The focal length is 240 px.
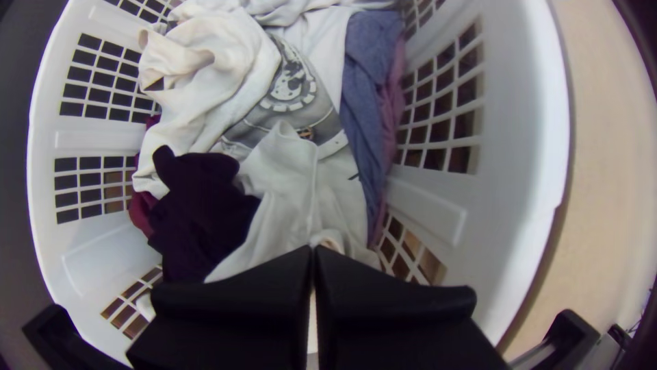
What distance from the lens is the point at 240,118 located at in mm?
216

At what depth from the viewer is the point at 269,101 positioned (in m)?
0.211

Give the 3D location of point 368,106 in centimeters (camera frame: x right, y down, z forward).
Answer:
(5.6, -8.2, 21.9)

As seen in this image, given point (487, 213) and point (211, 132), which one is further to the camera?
point (211, 132)

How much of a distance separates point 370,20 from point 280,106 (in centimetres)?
14.7

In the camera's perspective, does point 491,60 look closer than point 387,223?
Yes

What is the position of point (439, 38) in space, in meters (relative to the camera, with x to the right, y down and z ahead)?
(0.106, -0.125, 0.145)

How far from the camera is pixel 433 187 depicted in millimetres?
145

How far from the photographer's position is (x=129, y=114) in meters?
0.245

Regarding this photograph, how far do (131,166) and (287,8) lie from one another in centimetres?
29.2

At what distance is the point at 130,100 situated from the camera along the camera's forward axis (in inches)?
9.41

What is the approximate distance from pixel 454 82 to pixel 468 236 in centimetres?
10.3

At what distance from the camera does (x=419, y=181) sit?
16.8 cm

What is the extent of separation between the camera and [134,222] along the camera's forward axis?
0.252m

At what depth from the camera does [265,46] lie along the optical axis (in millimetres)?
200

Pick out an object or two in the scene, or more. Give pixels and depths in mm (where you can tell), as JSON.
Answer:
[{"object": "blue garment", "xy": [370, 83], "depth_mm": 216}, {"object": "pale garment", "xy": [294, 177]}, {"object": "dark purple garment", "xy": [198, 206]}, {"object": "basket", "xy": [520, 103]}]

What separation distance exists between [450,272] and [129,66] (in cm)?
40.0

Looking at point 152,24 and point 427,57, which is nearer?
point 427,57
